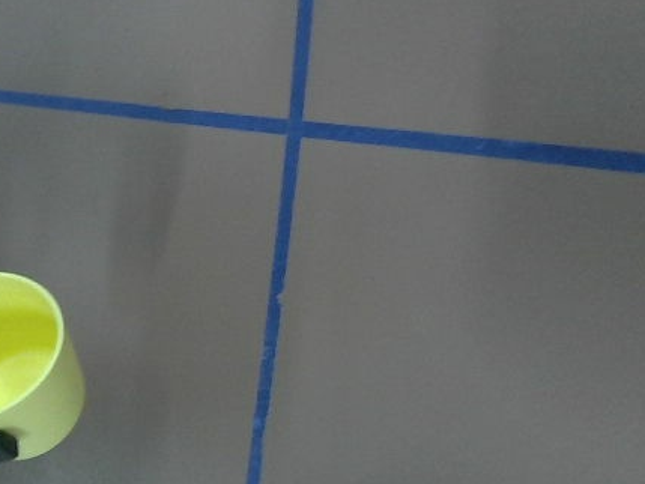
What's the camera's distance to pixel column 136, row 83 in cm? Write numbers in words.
Forty-seven centimetres

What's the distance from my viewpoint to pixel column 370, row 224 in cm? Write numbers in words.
Forty centimetres

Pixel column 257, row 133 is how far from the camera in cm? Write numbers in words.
Forty-three centimetres

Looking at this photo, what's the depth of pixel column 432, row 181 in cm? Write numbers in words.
Thirty-eight centimetres

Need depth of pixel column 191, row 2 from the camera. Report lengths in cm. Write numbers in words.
Forty-four centimetres

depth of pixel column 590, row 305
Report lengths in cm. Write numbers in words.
Thirty-five centimetres

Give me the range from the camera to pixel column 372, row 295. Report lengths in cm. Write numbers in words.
Forty-one centimetres

